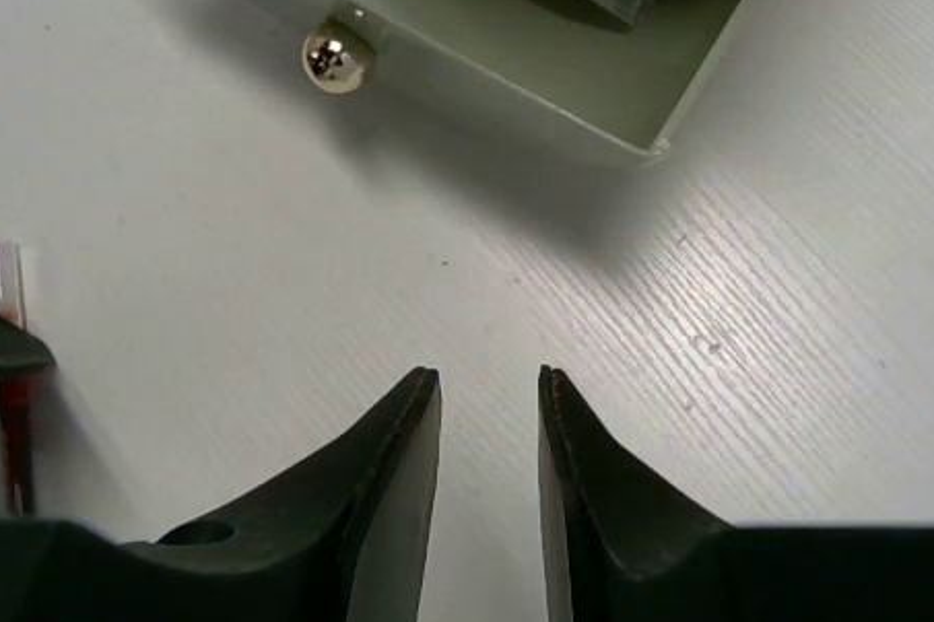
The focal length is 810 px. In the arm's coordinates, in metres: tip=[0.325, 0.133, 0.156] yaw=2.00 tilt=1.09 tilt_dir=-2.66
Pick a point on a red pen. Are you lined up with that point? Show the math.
Red pen: pixel (7, 256)
Spot straight below the gripper: (543, 424)
Offset right in the picture ≈ -0.217 m
Offset up in the picture ≈ 0.065 m
Picture right, in the arm's axes = (cos(yaw), sin(yaw)) = (cos(2.00), sin(2.00)) = (-0.416, 0.909)
Picture up, in the arm's axes = (-sin(yaw), cos(yaw)) = (-0.909, -0.416)
Move = offset right × picture right + offset up × picture up = -0.217 × (-0.416, 0.909) + 0.065 × (-0.909, -0.416) = (0.031, -0.224) m
New position = tip + move = (0.325, 0.133) + (0.031, -0.224) = (0.356, -0.091) m
Distance to move = √(0.031² + (-0.224)²) = 0.226 m
Lined up (within 0.02 m)? 0.226 ≥ 0.02, so no
